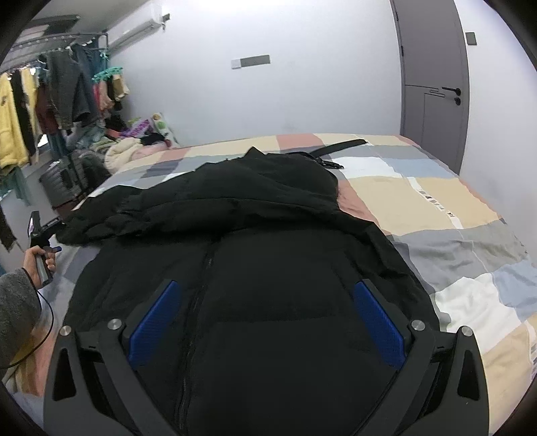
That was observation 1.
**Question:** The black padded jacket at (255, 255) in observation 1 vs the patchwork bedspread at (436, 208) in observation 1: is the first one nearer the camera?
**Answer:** yes

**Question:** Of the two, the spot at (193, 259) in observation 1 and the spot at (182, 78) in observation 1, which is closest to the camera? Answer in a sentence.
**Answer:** The spot at (193, 259) in observation 1 is nearer.

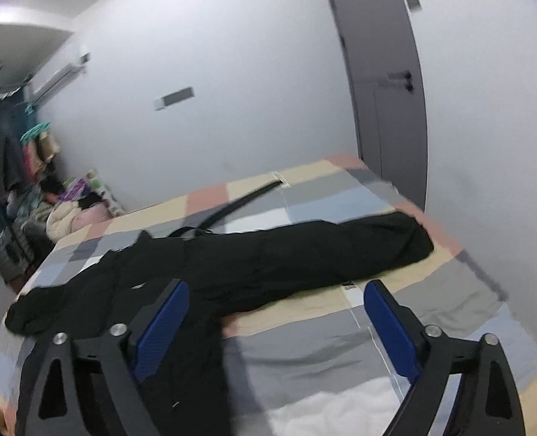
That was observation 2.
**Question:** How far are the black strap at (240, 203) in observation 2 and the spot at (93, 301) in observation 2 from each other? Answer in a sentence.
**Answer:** The distance is about 574 mm.

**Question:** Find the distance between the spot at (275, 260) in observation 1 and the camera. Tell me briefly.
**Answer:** 277 mm, roughly.

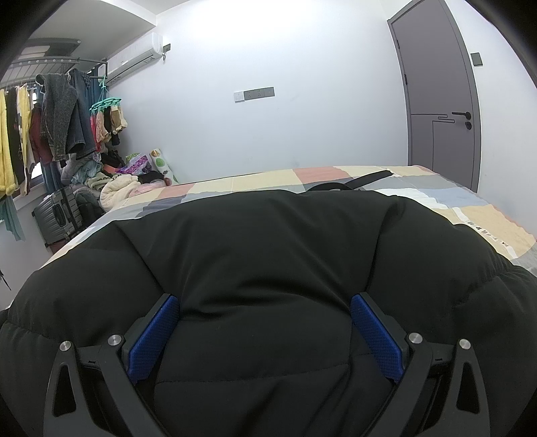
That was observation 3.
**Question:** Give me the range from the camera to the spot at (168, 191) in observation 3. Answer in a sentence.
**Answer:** I'd estimate 897 mm.

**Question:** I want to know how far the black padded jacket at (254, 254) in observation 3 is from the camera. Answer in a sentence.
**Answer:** I'd say 113 mm.

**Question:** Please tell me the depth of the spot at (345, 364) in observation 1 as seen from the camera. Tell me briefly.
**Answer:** Maybe 145 mm.

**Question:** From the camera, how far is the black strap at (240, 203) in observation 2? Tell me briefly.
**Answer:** Roughly 815 mm from the viewpoint.

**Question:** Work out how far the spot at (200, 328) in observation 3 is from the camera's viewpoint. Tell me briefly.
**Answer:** Maybe 97 mm.

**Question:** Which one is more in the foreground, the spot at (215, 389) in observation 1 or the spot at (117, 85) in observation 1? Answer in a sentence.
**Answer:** I'd say the spot at (215, 389) in observation 1.

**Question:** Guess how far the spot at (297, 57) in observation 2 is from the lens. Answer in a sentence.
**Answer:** Its depth is about 1511 mm.

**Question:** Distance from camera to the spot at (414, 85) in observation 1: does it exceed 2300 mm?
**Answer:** no

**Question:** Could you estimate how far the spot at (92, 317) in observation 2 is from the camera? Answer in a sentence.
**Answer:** The depth is 415 mm.

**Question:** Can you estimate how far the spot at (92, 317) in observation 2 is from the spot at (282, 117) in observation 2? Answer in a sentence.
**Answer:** My estimate is 1786 mm.

